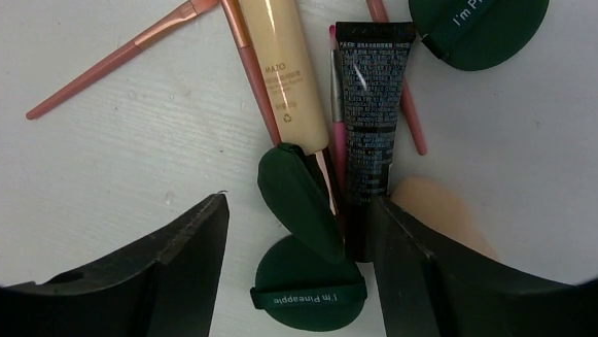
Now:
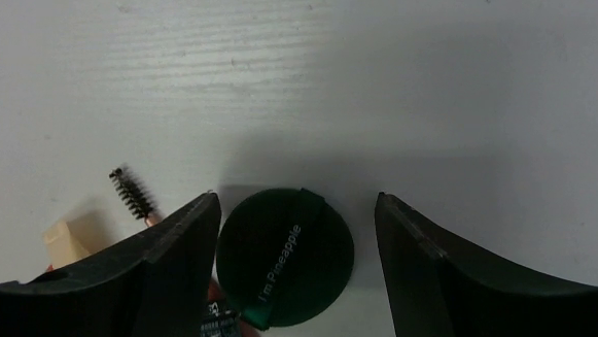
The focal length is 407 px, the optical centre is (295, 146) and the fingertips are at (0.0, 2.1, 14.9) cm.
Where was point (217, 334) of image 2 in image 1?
[390, 54]
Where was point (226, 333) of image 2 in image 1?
[400, 55]
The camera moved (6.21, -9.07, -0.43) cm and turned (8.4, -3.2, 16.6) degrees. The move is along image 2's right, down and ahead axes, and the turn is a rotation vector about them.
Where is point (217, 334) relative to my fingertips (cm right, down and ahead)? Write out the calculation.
In image 1: (390, 54)
Lens distortion: small
Without the rotation = (390, 54) rotated by (-8.4, 3.2, -16.6) degrees = (390, 88)
Disparity in y = 88 - 334 = -246 px
Pixels from centre = 88 - 146 = -58 px
Depth = (focal length * move down - pixels from centre * move ahead) / disparity = (407 * (-9.07) - (-58) * (-0.43)) / (-246) = (-3691.49 - 24.94) / (-246) = -3716.43 / (-246) = 15.1 cm
Right of the camera = (x - centre x) * depth / focal length = (217 - 295) * 15.1 / 407 = -2.9 cm
Down from the camera = (y - centre y) * depth / focal length = (334 - 146) * 15.1 / 407 = 7.0 cm
Offset = (right, down, depth) - fingertips = (-2.9, 7.0, 15.1) - (0.0, 2.1, 14.9) = (-2.9, 4.9, 0.2) cm
Between the fingers? no
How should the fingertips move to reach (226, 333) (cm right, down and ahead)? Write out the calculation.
In image 1: (400, 55)
Lens distortion: small
Without the rotation = (400, 55) rotated by (-8.4, 3.2, -16.6) degrees = (399, 86)
Disparity in y = 86 - 333 = -247 px
Pixels from centre = 86 - 146 = -60 px
Depth = (focal length * move down - pixels from centre * move ahead) / disparity = (407 * (-9.07) - (-60) * (-0.43)) / (-247) = (-3691.49 - 25.8) / (-247) = -3717.29 / (-247) = 15.0 cm
Right of the camera = (x - centre x) * depth / focal length = (226 - 295) * 15.0 / 407 = -2.5 cm
Down from the camera = (y - centre y) * depth / focal length = (333 - 146) * 15.0 / 407 = 6.9 cm
Offset = (right, down, depth) - fingertips = (-2.5, 6.9, 15.0) - (0.0, 2.1, 14.9) = (-2.5, 4.8, 0.1) cm
Between the fingers? no
